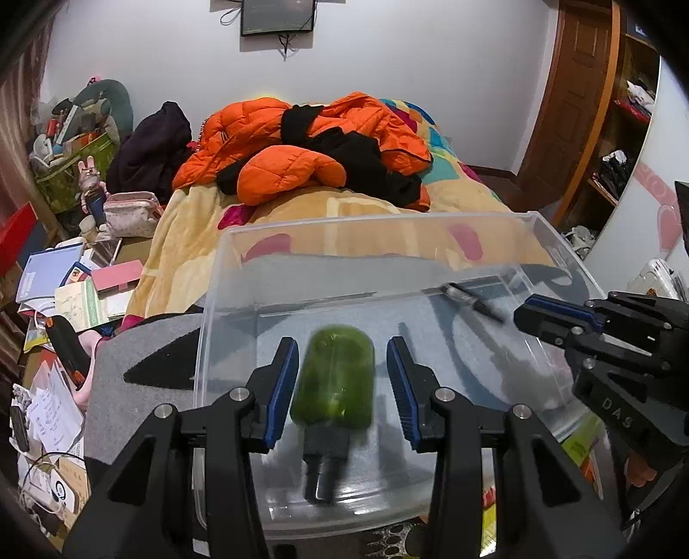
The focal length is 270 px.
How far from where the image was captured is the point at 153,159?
1.986 feet

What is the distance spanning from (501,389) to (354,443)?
0.112 m

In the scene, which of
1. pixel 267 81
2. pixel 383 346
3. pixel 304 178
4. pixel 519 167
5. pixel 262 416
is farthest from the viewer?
pixel 519 167

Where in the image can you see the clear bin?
(387, 224)

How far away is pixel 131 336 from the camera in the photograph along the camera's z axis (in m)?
0.163

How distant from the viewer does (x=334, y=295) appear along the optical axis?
206mm

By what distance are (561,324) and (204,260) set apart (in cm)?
48.7

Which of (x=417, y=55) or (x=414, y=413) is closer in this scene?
(x=414, y=413)

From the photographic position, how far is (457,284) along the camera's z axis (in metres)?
0.221

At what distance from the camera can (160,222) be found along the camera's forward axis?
20.89 inches

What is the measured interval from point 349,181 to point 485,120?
1.893m

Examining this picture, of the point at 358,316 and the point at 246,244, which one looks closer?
the point at 246,244

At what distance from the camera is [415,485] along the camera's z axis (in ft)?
0.380

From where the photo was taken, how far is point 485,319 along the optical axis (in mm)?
197

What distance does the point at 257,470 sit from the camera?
117mm

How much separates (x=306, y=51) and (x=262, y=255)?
5.197 ft

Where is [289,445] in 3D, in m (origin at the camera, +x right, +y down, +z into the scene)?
(-0.033, 0.100, 0.131)

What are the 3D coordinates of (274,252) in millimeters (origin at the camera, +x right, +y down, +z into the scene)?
(-46, -16, 167)
